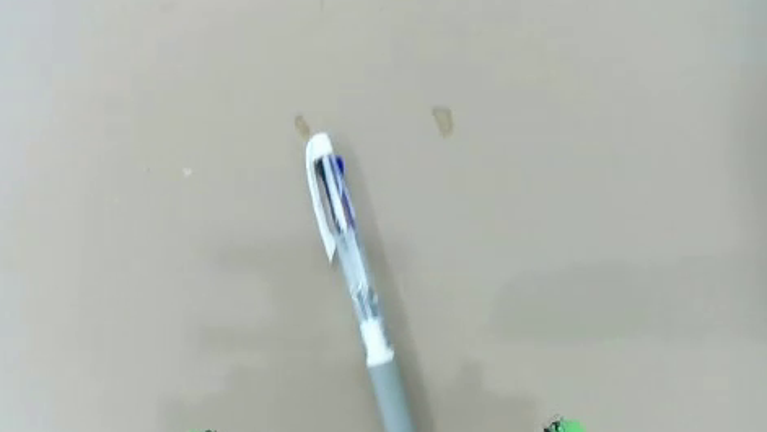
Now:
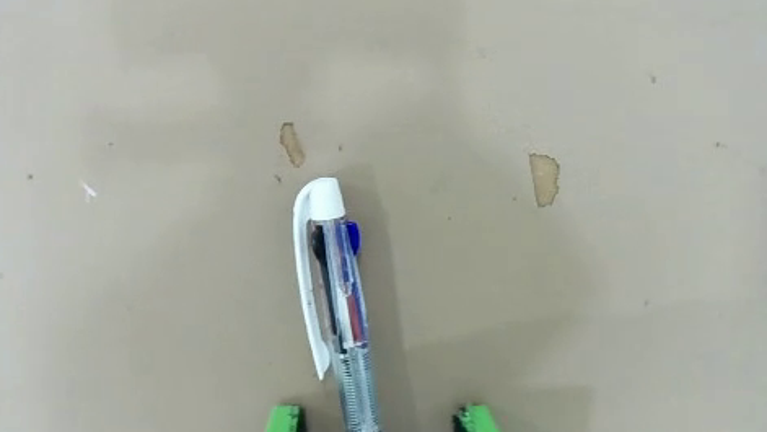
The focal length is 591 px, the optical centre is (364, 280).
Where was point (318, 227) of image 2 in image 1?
[319, 160]
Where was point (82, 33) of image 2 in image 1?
[182, 83]
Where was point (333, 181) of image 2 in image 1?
[325, 134]
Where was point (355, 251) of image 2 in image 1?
[342, 172]
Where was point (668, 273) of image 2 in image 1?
[535, 163]
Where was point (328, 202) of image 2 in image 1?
[323, 146]
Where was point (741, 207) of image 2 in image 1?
[573, 116]
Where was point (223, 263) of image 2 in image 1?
[268, 198]
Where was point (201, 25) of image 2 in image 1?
[248, 72]
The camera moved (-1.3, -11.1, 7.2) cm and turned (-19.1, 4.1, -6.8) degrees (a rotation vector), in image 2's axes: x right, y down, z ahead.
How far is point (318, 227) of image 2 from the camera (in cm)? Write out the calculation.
Match in image 1: (319, 160)
Lens distortion: small
With the camera's turn undone = (319, 160) rotated by (19.1, -4.1, 6.8) degrees = (296, -79)
Parallax in y = -79 - 227 = -306 px
Pixels from centre = -79 - 280 = -359 px
Depth = (focal length · move down - pixels from centre · move ahead) / parallax = (591 · (-11.1) - (-359) · 7.2) / (-306) = (-6560.1 - (-2584.8)) / (-306) = -3975.3 / (-306) = 13.0 cm
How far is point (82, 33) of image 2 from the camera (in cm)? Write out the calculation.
Match in image 1: (182, 83)
Lens distortion: too large to triangulate
Depth ≈ 12.3 cm
